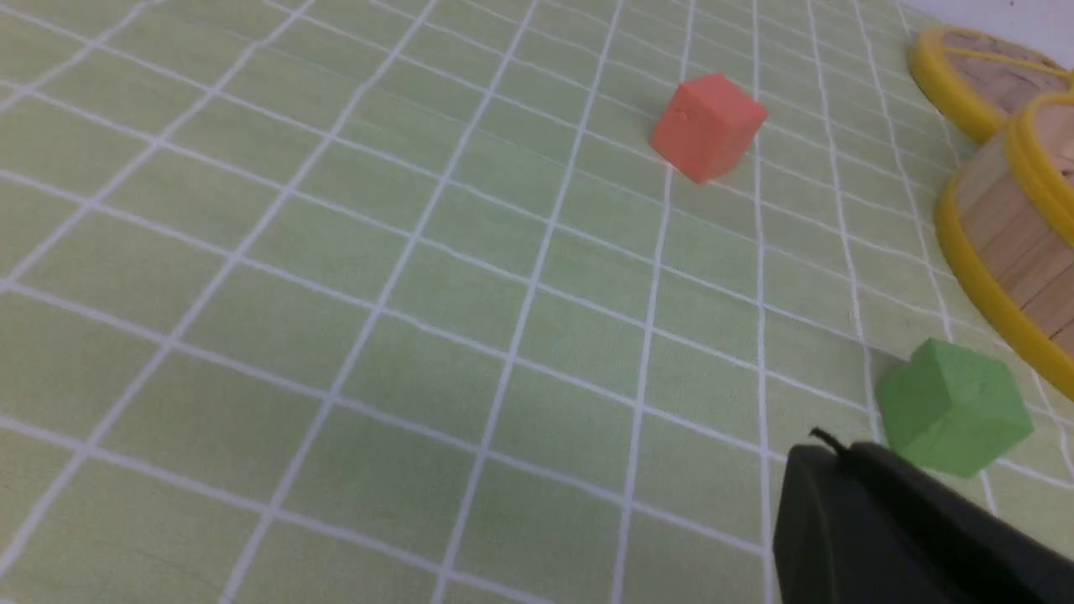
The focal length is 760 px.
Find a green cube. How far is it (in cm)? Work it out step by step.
Pixel: (952, 409)
Edge pixels: (911, 356), (988, 463)
Size in the image = √((988 − 911)² + (463 − 356)²) = 132 px
Physical size ≈ 4.9 cm
Distance = focal length × physical size ÷ size in the image = 760 × 4.9 ÷ 132 = 28.2 cm
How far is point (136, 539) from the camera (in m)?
0.184
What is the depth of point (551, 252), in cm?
30.1
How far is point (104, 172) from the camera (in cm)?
25.3
